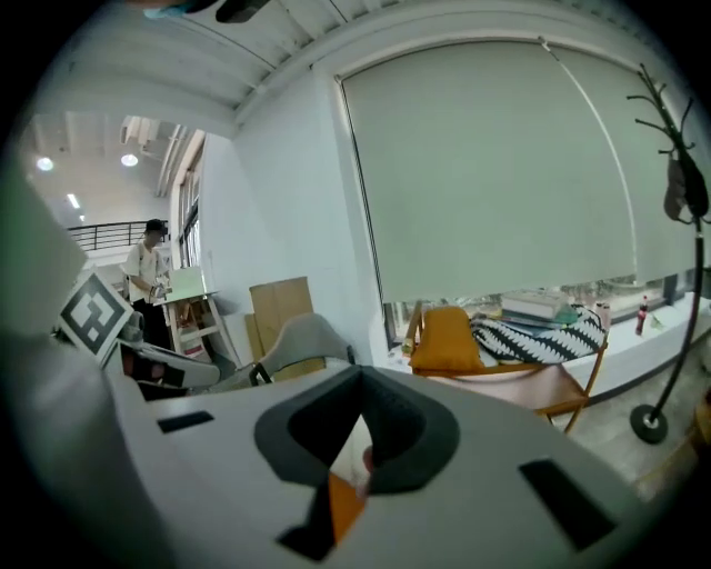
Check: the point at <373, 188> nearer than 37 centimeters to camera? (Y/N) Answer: N
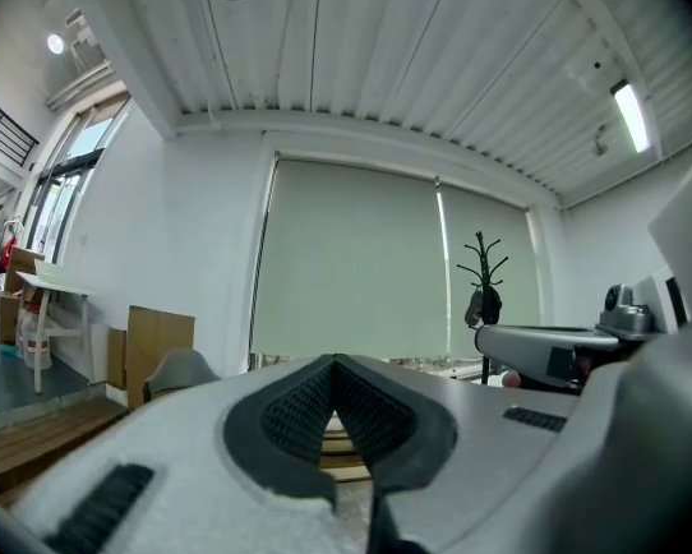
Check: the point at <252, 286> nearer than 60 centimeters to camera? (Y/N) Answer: N
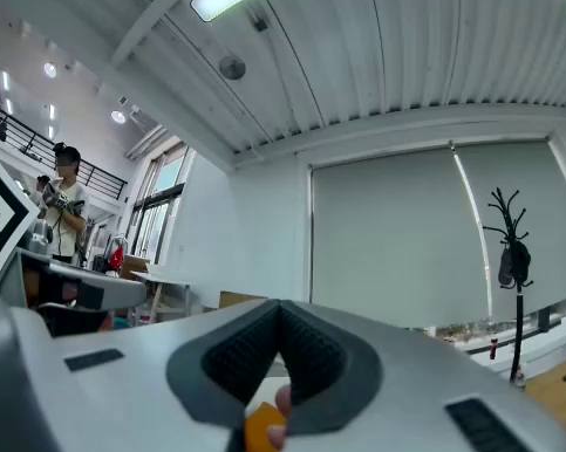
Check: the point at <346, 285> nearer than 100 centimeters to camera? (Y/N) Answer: N
